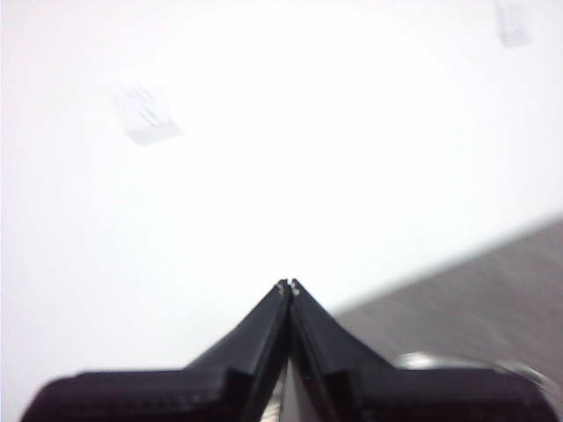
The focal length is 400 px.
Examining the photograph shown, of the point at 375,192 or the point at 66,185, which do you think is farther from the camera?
the point at 375,192

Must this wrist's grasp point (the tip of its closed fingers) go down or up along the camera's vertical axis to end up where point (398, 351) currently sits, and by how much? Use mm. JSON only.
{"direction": "down", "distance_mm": 224}

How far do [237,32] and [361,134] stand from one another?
0.312 m

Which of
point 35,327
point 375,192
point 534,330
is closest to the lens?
point 534,330

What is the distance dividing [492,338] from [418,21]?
611 mm

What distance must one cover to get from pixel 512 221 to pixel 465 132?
0.932ft

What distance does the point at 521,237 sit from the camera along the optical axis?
993mm

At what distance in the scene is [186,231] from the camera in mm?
776

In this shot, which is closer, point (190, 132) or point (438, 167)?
point (190, 132)

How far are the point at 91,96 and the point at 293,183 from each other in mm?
391

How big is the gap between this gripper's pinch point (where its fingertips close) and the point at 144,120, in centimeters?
64.4

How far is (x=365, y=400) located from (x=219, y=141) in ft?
2.374

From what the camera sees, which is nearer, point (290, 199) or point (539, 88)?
point (290, 199)

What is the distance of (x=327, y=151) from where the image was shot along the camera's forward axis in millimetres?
818

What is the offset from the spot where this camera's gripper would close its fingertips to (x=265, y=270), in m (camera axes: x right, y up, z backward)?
(-0.049, -0.099, -0.721)

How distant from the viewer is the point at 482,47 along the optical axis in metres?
0.846

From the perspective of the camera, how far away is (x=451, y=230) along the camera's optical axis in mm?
967

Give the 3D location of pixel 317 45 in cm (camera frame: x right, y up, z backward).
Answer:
(5.4, 31.1, -74.9)

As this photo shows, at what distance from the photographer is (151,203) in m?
0.741

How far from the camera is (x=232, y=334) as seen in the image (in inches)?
3.66

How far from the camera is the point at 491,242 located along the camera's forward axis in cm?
100.0

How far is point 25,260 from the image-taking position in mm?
701

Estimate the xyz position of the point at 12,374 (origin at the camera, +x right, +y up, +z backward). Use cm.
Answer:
(-51.3, -30.5, -74.3)

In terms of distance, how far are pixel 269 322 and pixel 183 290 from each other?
0.749m

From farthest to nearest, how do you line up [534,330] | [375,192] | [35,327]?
[375,192], [35,327], [534,330]

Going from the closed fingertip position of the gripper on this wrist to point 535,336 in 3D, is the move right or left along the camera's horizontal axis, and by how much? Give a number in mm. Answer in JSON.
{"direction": "right", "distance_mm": 413}

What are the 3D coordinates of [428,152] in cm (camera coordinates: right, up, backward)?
(31.3, 13.2, -89.0)
